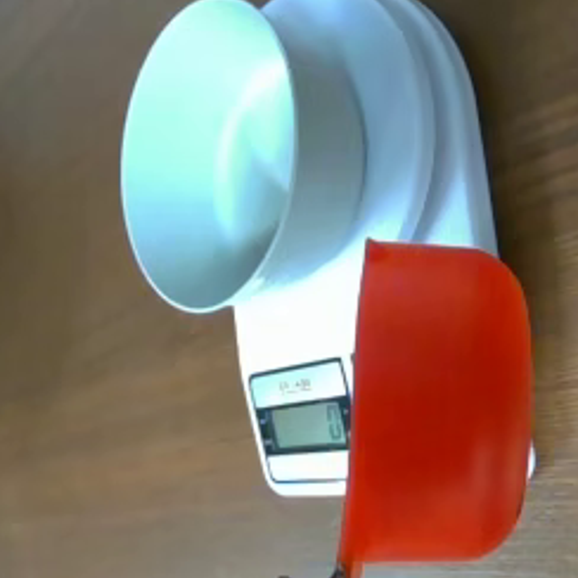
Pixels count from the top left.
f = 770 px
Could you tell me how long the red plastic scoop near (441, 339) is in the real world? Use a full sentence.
The estimated length of the red plastic scoop near (441, 339) is 0.042 m.
